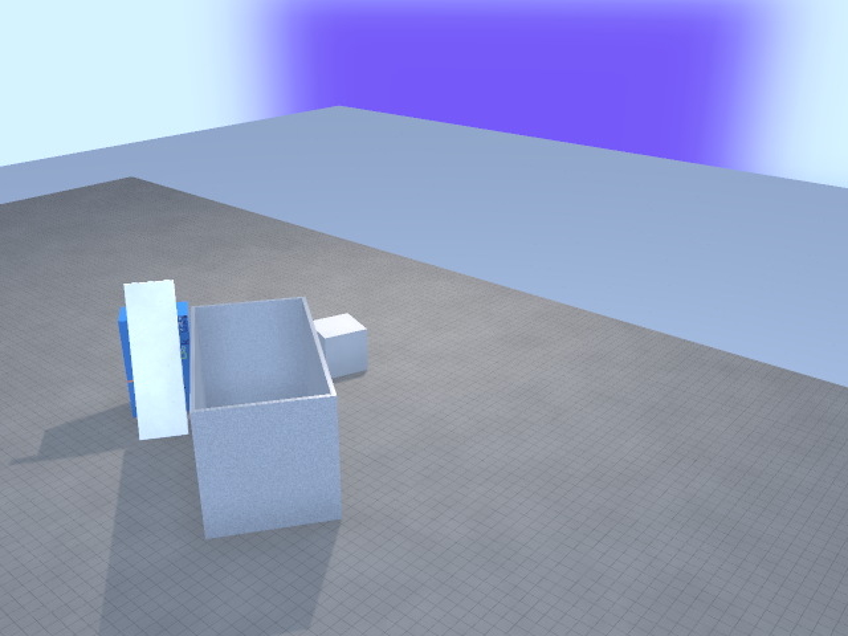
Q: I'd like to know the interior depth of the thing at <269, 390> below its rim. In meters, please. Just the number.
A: 0.124
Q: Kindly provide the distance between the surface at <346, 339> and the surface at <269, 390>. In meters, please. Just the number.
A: 0.115
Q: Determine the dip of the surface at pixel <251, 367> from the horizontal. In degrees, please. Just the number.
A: 90
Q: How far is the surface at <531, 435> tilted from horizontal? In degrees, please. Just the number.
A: 0
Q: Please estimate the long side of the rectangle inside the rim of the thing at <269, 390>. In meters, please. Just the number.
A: 0.220
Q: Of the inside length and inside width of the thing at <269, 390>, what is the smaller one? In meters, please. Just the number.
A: 0.113
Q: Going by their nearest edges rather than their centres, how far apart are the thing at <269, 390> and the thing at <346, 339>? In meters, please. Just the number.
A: 0.049
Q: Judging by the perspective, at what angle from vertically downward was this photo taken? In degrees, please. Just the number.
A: 66
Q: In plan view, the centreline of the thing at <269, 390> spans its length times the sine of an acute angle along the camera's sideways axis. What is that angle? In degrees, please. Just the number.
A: 14
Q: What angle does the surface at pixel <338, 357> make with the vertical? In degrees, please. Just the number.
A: 0
